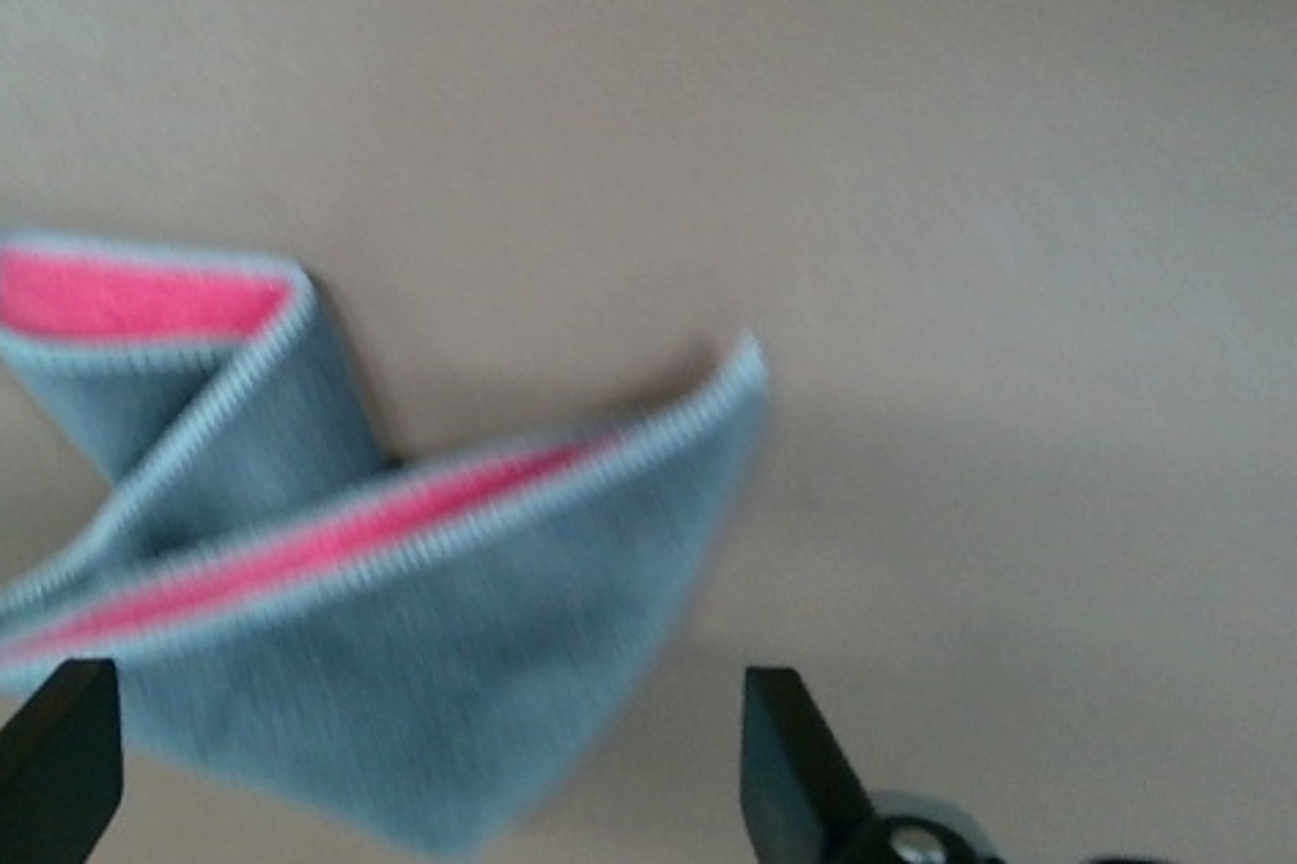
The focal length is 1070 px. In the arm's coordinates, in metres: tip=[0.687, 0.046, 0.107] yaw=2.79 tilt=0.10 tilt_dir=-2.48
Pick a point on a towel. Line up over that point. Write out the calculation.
Towel: pixel (368, 571)
Going straight down, the gripper lands at: (443, 545)
Gap right in the image ≈ -0.017 m
Gap up in the image ≈ -0.005 m
Image right, in the arm's axes = (cos(yaw), sin(yaw)) = (cos(2.79), sin(2.79)) = (-0.939, 0.344)
Image up, in the arm's axes = (-sin(yaw), cos(yaw)) = (-0.344, -0.939)
Move = gap right · image right + gap up · image up = -0.017 · (-0.939, 0.344) + (-0.005) · (-0.344, -0.939) = (0.018, -0.001) m
New position = tip + move = (0.687, 0.046) + (0.018, -0.001) = (0.705, 0.045) m
Length of the move = √(0.018² + (-0.001)²) = 0.018 m
Lined up before the move (within 0.02 m)? 0.018 < 0.02, so yes
